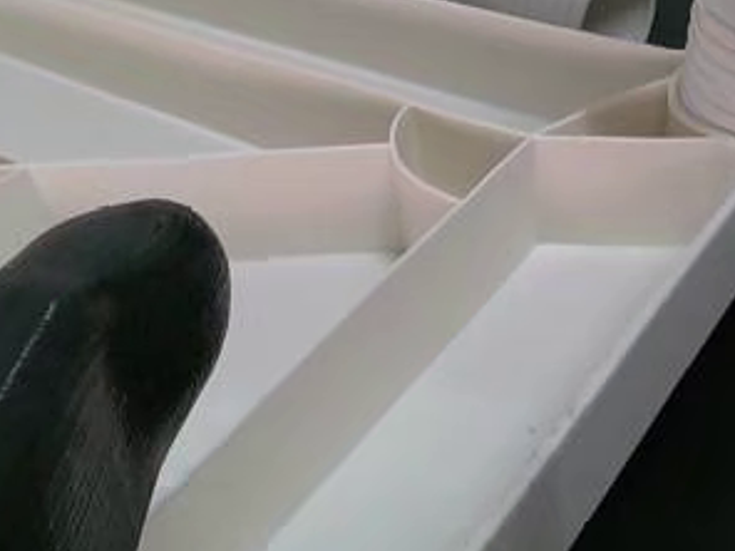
What distance separates the spot at (475,346) from the camera (mm)? A rough figure will do. Format: JSON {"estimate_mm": 202}
What distance separates the spot at (40,299) from the camera (mm)? A rough figure will do. Format: JSON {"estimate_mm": 74}
What distance separates the spot at (550,304) from the camera (mm)? A rough figure will do. Format: JSON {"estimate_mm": 208}
What distance separates the spot at (435,383) from the camera (mm)? A rough figure will do. Format: JSON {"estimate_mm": 196}
What distance separates the spot at (346,395) from the camera (mm)? A rough figure will do. Format: JSON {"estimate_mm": 184}
What distance separates the spot at (465,309) from the camera (mm)? A rough figure will do. Format: JSON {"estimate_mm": 206}
What's the as-the-crow-flies distance from the spot at (550,304) to the spot at (346,395) (mm)? A rough figure will do. Format: JSON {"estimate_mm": 51}
